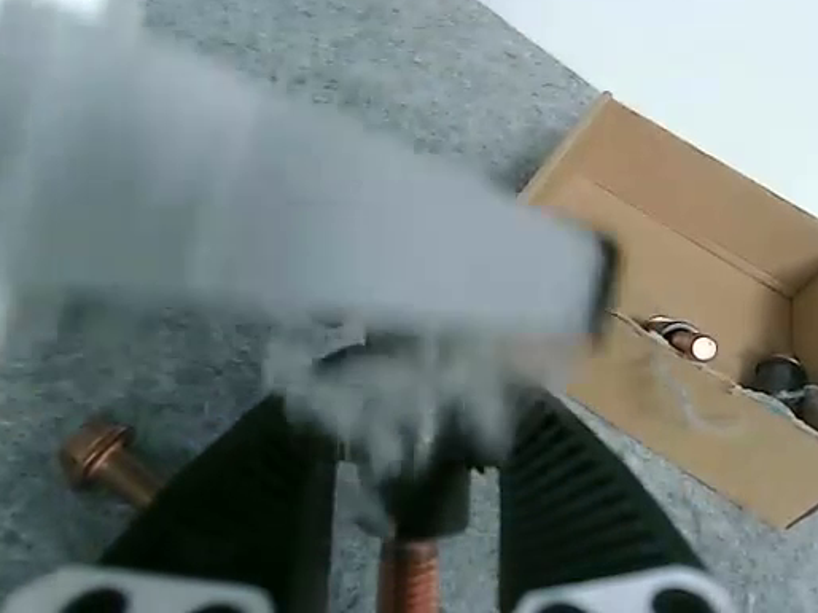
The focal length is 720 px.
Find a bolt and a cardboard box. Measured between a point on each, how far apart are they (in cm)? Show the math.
Bolt: pixel (94, 454), depth ~ 18.9 cm
Cardboard box: pixel (720, 255), depth ~ 38.5 cm
Difference across the image ~ 24.0 cm
Depth difference = 38.5 - 18.9 = 19.6 cm
Total distance = sqrt(difference across the image**2 + depth difference**2) = sqrt(24.0**2 + 19.6**2) = 31.0 cm
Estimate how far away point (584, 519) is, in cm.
8.4
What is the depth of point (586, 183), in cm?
39.1
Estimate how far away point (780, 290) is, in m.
0.38
